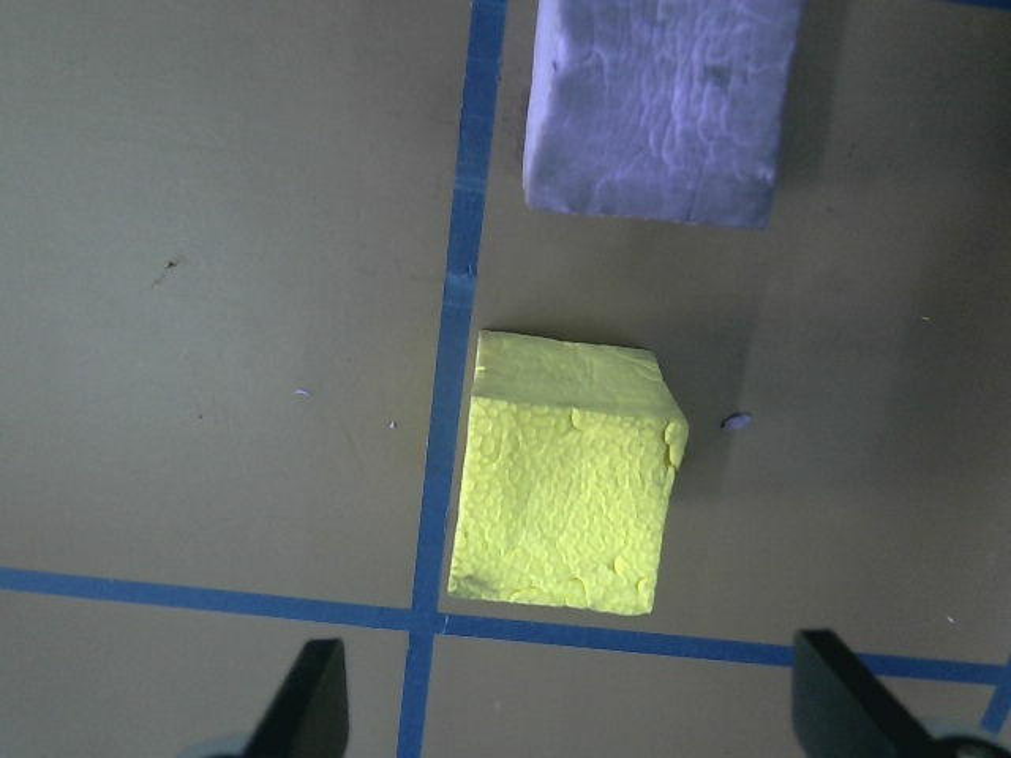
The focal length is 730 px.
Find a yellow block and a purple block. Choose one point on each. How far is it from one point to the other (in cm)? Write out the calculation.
Yellow block: at (561, 480), depth: about 19.2 cm
Purple block: at (657, 103), depth: about 16.3 cm
Gap in the image plane: about 9.1 cm
Depth gap = 19.2 - 16.3 = 2.9 cm
Straight-line distance = sqrt(gap in the image plane^2 + depth gap^2) = sqrt(9.1^2 + 2.9^2) = 9.6 cm
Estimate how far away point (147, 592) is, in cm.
27.9
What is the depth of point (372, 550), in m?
0.27
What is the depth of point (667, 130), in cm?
16.5
